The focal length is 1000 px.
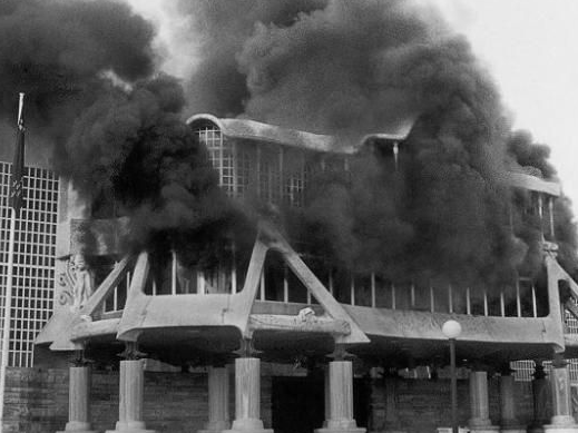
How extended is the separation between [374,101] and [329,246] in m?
7.54

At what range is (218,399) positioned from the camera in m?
45.6

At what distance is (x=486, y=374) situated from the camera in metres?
52.4

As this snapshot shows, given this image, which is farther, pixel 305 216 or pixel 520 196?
pixel 520 196

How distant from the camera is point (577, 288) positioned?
168 feet

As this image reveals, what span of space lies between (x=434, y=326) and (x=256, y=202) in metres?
10.4

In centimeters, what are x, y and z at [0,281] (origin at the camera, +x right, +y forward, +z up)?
(-1292, 4508, -288)

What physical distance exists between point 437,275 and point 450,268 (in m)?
0.84

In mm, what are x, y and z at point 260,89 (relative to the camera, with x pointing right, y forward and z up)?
(-1397, 48090, 6141)

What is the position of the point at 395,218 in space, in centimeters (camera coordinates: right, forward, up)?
(474, 4417, -9)

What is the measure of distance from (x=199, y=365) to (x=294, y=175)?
1210 cm

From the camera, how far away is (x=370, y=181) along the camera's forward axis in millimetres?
44462

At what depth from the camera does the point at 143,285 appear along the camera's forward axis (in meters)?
42.0

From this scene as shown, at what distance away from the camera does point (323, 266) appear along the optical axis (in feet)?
149

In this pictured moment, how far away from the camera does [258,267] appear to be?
41.3 meters

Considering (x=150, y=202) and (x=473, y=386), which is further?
(x=473, y=386)

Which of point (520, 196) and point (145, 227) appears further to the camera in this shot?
point (520, 196)

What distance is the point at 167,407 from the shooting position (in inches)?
1850

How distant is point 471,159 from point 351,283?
819 centimetres

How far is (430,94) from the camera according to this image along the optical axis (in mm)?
46626

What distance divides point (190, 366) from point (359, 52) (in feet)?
58.7
